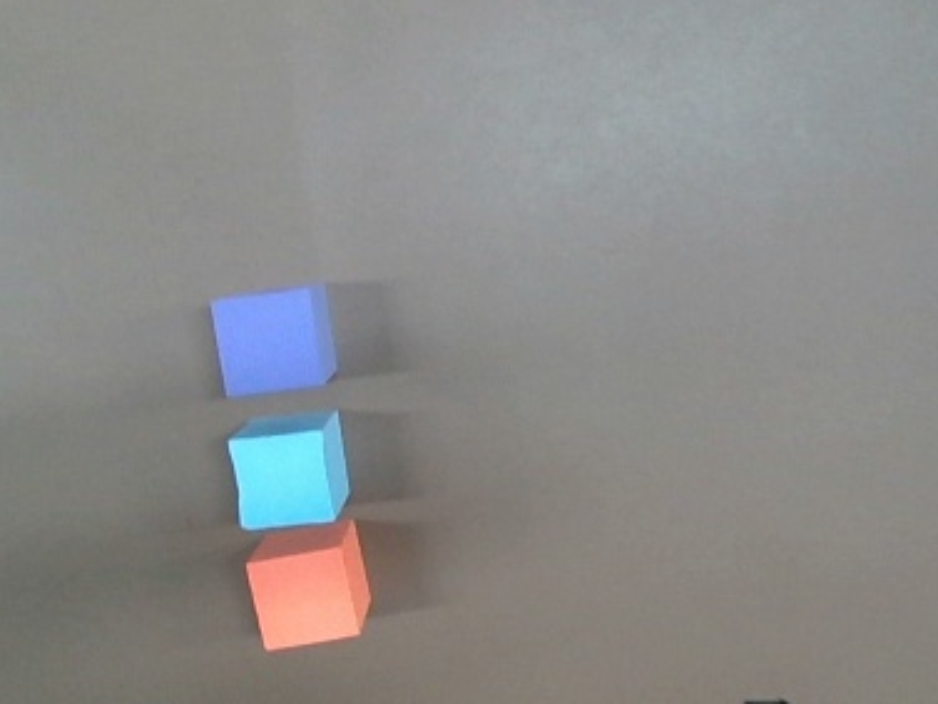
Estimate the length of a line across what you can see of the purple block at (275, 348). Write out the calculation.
True span ≈ 6.2 cm
Edge pixels: (267, 291), (282, 392)
Span in pixels = √((282 − 267)² + (392 − 291)²) = 102 px
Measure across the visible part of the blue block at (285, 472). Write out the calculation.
True span ≈ 7.2 cm
Edge pixels: (233, 479), (347, 464)
Span in pixels = √((347 − 233)² + (479 − 464)²) = 115 px
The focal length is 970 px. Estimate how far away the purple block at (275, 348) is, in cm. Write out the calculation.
Distance from the camera = focal length × true span ÷ span in pixels = 970 × 6.2 ÷ 102 = 59.0 cm
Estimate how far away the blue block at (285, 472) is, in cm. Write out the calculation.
Distance from the camera = focal length × true span ÷ span in pixels = 970 × 7.2 ÷ 115 = 60.7 cm
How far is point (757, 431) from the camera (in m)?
0.662
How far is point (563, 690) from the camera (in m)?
0.690
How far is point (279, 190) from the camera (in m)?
0.628
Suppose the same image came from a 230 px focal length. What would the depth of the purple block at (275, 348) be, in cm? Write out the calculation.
Distance from the camera = focal length × true span ÷ span in pixels = 230 × 6.2 ÷ 102 = 14.0 cm
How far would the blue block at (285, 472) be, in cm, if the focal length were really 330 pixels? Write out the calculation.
Distance from the camera = focal length × true span ÷ span in pixels = 330 × 7.2 ÷ 115 = 20.7 cm
